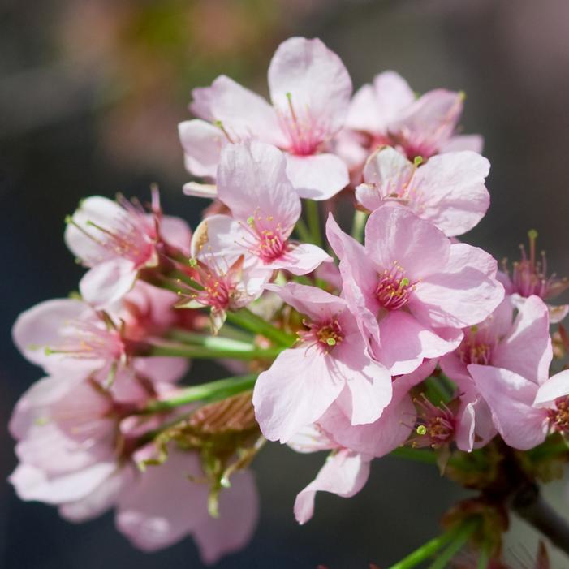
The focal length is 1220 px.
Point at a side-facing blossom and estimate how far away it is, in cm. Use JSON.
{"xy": [96, 335], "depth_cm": 24.3}
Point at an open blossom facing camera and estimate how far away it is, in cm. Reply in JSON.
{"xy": [278, 122], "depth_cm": 24.1}
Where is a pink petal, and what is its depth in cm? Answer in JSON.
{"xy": [355, 278], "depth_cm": 20.7}
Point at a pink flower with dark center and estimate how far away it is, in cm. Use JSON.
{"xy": [412, 286], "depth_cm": 21.1}
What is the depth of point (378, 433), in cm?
20.9
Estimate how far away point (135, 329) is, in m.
0.251
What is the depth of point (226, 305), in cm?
22.0
